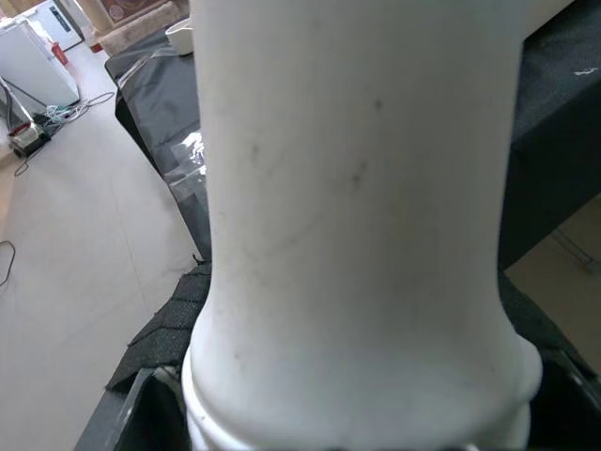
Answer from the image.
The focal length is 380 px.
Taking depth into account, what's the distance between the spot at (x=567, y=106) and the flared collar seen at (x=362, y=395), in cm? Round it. Somewhere around 23 centimetres.
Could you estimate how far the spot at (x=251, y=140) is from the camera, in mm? Roughly 52 millimetres from the viewpoint.
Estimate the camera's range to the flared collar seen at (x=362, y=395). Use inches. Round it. That's 2 inches.
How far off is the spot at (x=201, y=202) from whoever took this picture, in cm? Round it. Depth: 29 centimetres.
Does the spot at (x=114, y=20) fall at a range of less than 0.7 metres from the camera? no
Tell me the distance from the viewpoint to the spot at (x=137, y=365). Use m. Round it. 0.07 metres or so.
